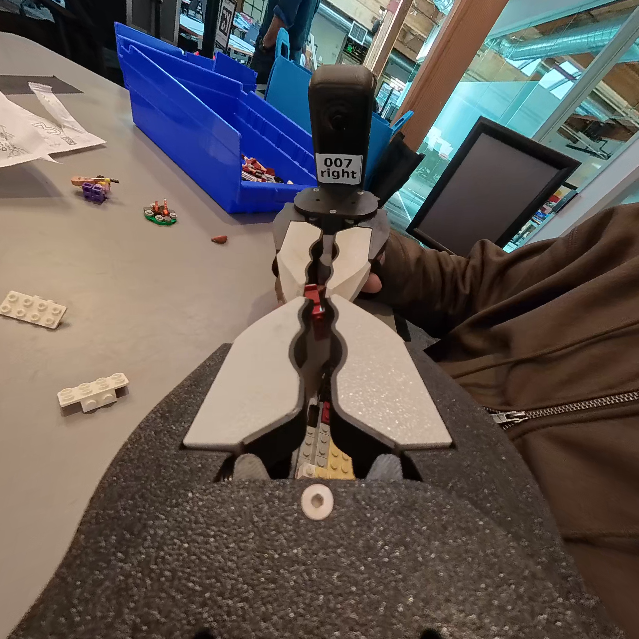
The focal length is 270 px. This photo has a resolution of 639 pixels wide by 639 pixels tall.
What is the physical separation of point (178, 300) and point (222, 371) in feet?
0.614

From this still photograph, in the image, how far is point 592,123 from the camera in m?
3.294

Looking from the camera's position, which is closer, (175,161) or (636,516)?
(636,516)

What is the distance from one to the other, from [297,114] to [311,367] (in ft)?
2.778

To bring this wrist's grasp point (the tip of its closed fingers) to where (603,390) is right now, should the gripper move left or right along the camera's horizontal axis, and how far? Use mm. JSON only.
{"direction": "right", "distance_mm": 215}

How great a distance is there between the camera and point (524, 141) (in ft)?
2.009

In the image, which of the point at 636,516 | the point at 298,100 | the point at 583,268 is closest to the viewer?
the point at 636,516

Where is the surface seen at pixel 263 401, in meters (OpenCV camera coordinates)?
(-0.016, 0.023, 0.074)

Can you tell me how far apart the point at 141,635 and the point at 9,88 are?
0.613m

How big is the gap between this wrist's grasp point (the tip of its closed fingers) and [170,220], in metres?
0.252

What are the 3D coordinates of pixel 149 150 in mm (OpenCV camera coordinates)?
(-257, -256, 406)

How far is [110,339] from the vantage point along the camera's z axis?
191 millimetres

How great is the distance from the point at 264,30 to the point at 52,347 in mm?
2695

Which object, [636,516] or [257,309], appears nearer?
[636,516]

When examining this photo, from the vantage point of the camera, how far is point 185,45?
2.681m

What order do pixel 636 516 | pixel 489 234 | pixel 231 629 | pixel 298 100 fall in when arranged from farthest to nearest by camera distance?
pixel 298 100, pixel 489 234, pixel 636 516, pixel 231 629

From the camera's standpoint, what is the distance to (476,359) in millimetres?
294

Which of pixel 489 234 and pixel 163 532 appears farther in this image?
pixel 489 234

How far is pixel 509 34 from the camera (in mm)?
3782

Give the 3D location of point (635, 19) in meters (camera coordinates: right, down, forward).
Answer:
(2.426, -2.304, 2.056)

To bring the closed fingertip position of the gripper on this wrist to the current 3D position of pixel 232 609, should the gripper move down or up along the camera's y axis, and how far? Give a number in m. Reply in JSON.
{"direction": "down", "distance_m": 0.051}

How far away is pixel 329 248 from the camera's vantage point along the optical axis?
23.9cm

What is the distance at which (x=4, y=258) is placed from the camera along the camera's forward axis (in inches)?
7.79

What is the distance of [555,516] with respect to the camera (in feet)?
0.584

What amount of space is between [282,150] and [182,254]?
346 mm

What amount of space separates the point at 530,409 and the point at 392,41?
6419 mm

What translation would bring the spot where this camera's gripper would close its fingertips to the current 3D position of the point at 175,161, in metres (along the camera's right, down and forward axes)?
(-0.219, -0.231, 0.264)
